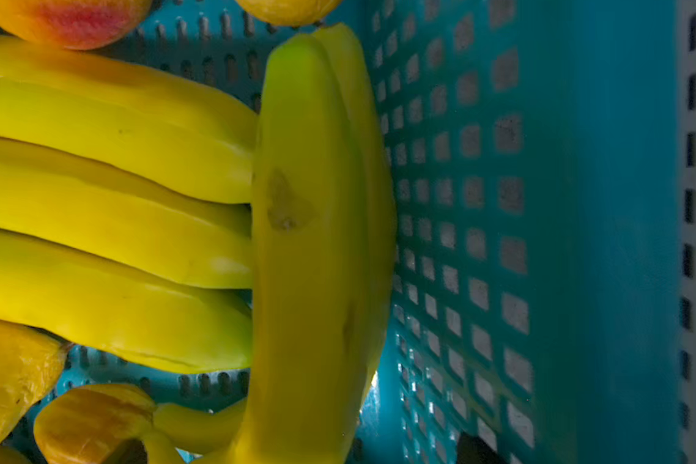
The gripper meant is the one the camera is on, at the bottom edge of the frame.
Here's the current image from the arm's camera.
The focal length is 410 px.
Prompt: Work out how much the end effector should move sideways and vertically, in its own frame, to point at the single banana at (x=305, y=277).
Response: 0.3 centimeters right, 3.7 centimeters up

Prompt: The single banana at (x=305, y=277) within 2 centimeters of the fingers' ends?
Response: No

